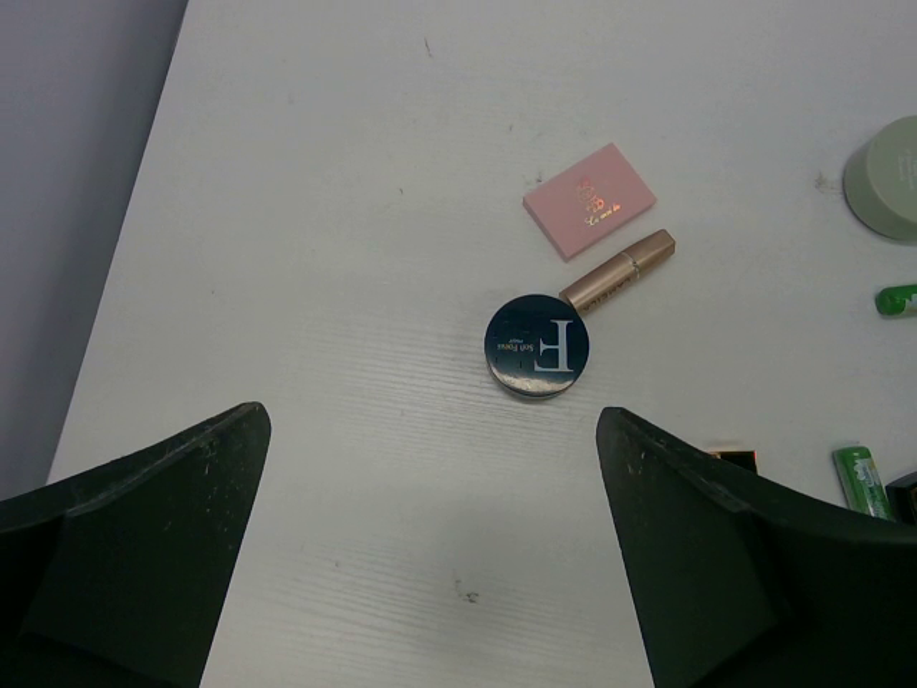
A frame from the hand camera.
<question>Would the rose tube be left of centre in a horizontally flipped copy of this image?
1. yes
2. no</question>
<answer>1</answer>
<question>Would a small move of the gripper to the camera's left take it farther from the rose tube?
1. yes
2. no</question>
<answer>1</answer>
